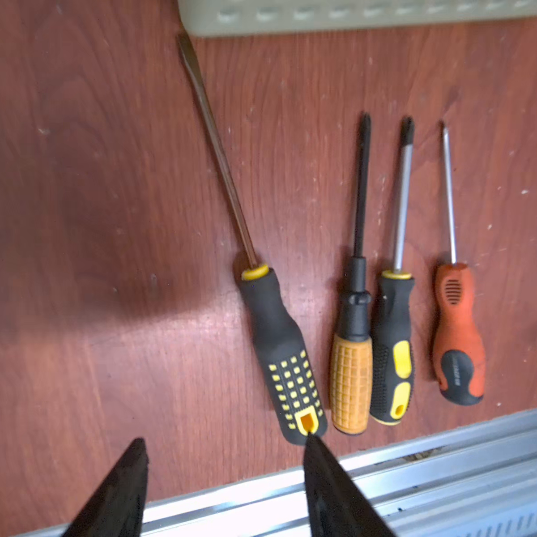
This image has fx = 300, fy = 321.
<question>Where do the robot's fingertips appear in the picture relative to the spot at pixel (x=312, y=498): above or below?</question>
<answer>above</answer>
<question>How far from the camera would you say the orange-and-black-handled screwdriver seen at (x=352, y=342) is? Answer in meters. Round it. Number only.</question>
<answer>0.17</answer>
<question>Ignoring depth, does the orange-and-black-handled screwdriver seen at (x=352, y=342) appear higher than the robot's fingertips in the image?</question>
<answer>yes</answer>
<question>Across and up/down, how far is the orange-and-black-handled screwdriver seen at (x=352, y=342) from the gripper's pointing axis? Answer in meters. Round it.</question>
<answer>right: 0.07; down: 0.02</answer>
